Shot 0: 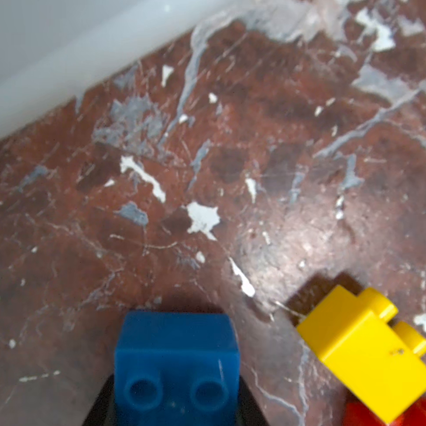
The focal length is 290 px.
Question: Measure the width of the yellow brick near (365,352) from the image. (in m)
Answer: ~0.019 metres

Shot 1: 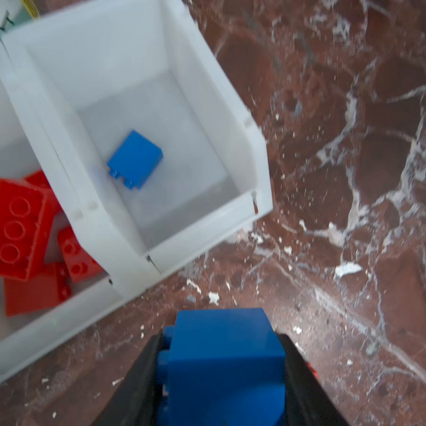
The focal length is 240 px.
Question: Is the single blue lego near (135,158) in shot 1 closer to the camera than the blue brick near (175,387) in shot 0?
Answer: no

